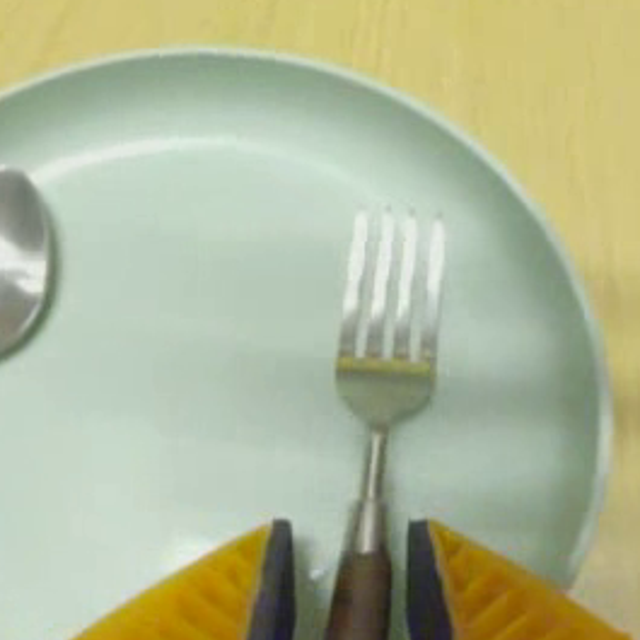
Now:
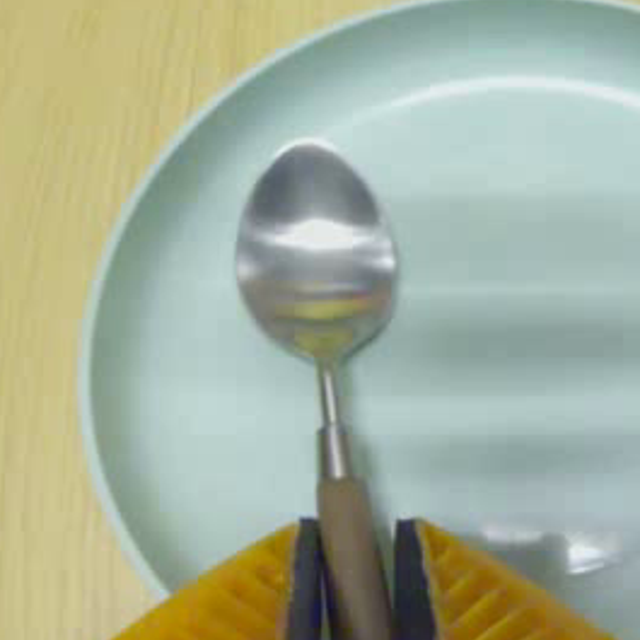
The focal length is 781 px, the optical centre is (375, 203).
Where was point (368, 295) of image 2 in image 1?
out of view
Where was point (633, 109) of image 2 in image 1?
[346, 187]
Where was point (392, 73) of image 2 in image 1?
[122, 119]
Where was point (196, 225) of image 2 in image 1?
out of view
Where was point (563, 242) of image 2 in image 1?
[217, 310]
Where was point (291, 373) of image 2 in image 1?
out of view
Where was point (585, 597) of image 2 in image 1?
out of view
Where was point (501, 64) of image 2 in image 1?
[227, 125]
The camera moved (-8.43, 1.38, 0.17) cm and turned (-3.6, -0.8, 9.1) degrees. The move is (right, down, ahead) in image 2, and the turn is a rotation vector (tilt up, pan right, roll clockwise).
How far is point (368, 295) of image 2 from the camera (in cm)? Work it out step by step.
Same point in image 1: out of view, so can't triangulate
Depth: about 19.0 cm
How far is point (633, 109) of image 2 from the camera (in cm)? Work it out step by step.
Same point in image 1: (346, 187)
Lens distortion: too large to triangulate
Depth: about 22.2 cm
